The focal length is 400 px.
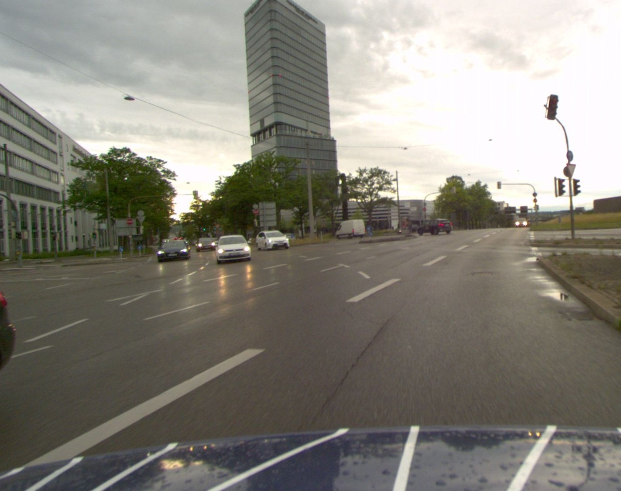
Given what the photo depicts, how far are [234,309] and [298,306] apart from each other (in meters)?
1.33

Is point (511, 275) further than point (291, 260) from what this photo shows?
No

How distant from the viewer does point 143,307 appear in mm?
10778

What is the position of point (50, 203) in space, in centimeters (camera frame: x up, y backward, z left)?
(705, -7863, 3987)

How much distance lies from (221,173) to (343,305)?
3152 inches

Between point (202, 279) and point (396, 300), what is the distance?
9.09 m

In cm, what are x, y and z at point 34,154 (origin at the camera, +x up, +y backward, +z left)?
(1381, -7238, 3896)

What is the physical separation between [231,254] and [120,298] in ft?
31.9

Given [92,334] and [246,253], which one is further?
[246,253]

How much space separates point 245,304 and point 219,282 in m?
5.00

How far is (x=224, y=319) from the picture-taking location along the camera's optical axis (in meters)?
8.18

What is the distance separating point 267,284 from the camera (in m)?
12.5

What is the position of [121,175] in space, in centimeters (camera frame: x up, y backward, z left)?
(995, -6434, 2457)

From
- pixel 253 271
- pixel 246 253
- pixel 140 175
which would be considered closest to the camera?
pixel 253 271

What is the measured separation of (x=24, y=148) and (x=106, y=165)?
13.7m

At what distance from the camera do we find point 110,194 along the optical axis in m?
61.7

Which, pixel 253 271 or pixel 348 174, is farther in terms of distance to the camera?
pixel 348 174

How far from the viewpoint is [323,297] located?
937cm

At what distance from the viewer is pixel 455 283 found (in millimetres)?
9484

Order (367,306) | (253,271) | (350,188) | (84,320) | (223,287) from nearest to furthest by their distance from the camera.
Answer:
(367,306) → (84,320) → (223,287) → (253,271) → (350,188)

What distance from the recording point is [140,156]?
2585 inches

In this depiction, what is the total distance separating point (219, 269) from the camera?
65.3 ft

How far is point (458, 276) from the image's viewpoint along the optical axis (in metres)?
10.6
